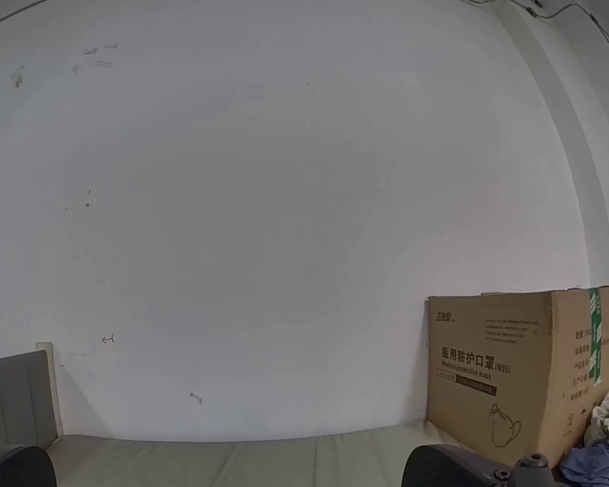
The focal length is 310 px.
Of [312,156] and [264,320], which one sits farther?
[312,156]

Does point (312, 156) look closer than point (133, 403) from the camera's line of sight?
No

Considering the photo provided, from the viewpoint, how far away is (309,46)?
1.378 m

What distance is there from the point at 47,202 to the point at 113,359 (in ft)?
2.418

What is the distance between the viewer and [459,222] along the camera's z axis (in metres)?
1.326

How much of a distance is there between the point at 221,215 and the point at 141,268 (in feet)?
1.175

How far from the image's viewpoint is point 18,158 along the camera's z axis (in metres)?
0.997

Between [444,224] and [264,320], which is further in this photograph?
[444,224]

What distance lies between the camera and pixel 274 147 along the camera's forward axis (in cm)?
122.0

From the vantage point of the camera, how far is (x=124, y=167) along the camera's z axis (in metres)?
1.089

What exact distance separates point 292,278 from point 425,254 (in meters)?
0.576

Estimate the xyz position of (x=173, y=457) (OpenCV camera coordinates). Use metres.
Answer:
(-0.392, 0.683, 0.762)

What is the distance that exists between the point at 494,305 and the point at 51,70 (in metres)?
2.181

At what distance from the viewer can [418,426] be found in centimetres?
102.8

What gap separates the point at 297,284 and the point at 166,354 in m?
0.544

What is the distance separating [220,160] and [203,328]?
2.130 ft

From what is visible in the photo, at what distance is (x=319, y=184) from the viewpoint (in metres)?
1.222

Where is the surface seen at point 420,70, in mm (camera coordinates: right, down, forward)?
(661, -930, 1484)

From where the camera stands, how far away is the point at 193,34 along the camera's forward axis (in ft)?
4.229

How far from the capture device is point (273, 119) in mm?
1247

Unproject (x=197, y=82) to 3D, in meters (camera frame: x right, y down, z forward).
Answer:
(-0.429, -0.739, 1.227)
